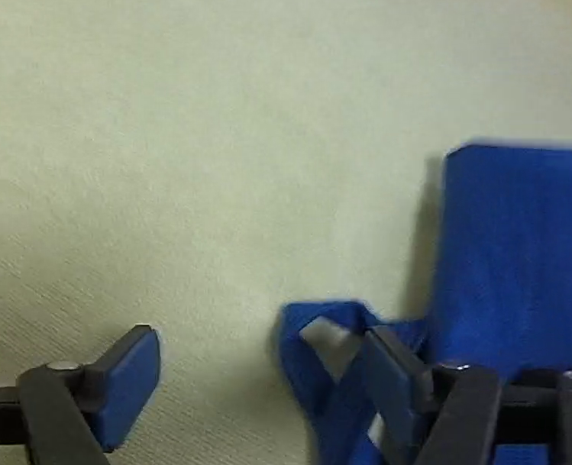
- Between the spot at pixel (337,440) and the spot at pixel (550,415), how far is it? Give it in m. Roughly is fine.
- approx. 0.09 meters
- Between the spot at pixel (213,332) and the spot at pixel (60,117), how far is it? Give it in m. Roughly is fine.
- approx. 0.11 meters
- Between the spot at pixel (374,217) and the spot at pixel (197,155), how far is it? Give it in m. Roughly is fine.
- approx. 0.07 meters
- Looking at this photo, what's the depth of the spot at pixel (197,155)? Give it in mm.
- approx. 223 millimeters
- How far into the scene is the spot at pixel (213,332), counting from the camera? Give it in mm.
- approx. 192 millimeters
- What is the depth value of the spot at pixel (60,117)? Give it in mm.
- approx. 219 millimeters
